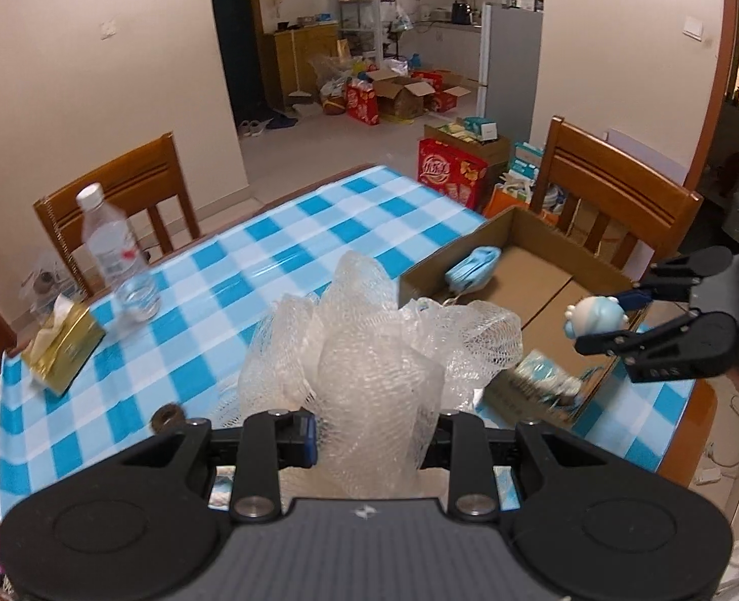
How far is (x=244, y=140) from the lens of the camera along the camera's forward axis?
2.94 m

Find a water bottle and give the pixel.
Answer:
[116,259]

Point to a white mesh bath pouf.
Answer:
[369, 341]

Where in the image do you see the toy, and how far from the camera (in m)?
[596,315], 0.253 m

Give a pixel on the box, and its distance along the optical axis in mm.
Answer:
[562,248], 496 mm

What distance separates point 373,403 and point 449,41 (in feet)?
16.08

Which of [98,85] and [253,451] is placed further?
[98,85]

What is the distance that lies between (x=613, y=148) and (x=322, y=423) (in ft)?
2.74

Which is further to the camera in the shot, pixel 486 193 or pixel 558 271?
pixel 486 193

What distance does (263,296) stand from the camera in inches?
20.69

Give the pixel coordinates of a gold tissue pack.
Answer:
(63, 347)

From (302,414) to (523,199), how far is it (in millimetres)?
1729

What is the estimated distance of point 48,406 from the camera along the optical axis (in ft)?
1.27

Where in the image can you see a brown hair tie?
[167, 416]

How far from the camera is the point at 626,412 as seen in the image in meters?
0.37

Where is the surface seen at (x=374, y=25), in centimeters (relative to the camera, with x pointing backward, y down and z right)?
(-317.4, -287.5, 6.3)

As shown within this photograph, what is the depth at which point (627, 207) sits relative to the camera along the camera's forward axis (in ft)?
2.09

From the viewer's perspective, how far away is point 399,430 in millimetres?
104

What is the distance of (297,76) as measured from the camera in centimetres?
323.0

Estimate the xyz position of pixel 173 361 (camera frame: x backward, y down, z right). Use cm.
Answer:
(-44.9, 8.0, -26.0)

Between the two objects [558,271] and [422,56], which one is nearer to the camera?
[558,271]

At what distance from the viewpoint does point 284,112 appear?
11.173 feet

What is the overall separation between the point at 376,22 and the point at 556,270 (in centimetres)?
387.4
